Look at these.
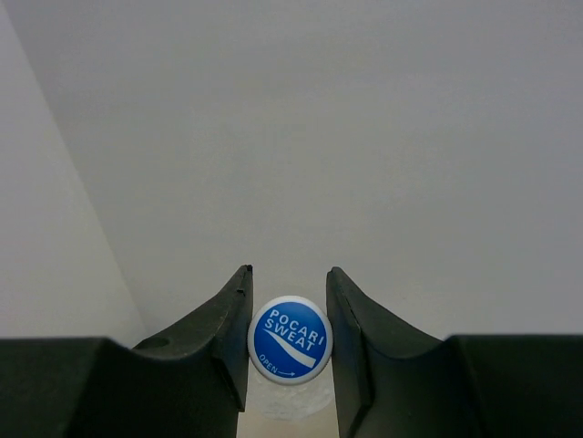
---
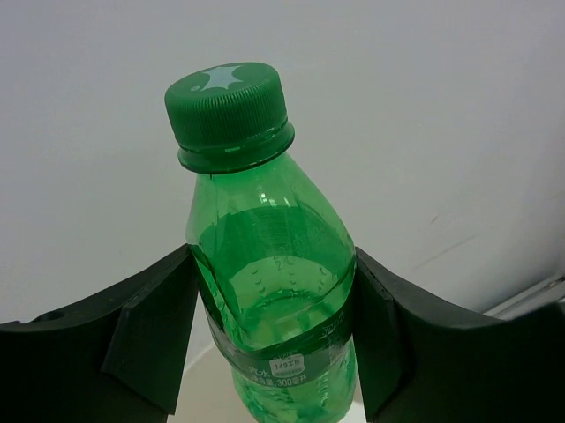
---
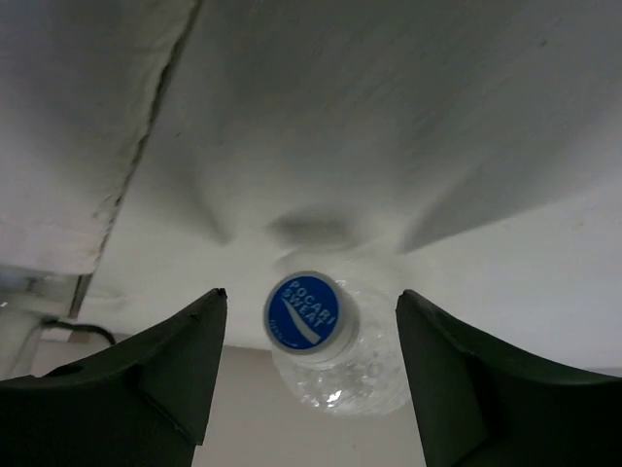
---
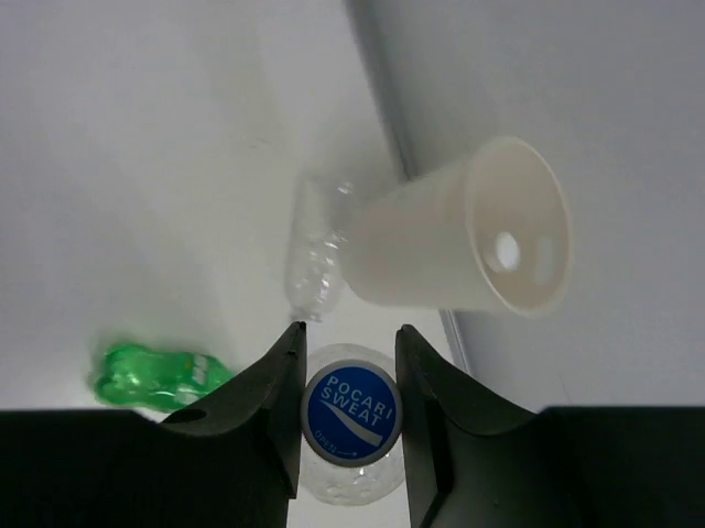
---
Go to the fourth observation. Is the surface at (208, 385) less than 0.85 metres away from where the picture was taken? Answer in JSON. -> {"value": true}
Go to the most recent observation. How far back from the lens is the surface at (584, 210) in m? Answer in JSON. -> {"value_m": 0.579}
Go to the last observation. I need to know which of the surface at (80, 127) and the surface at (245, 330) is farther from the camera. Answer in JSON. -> {"value": "surface at (245, 330)"}
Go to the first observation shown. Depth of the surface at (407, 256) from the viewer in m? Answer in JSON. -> {"value_m": 0.398}
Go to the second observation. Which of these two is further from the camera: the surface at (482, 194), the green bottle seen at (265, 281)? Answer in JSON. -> {"value": "surface at (482, 194)"}
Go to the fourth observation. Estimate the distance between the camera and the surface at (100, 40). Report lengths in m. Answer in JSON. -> {"value_m": 0.438}
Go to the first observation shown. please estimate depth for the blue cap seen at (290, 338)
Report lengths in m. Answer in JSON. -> {"value_m": 0.114}
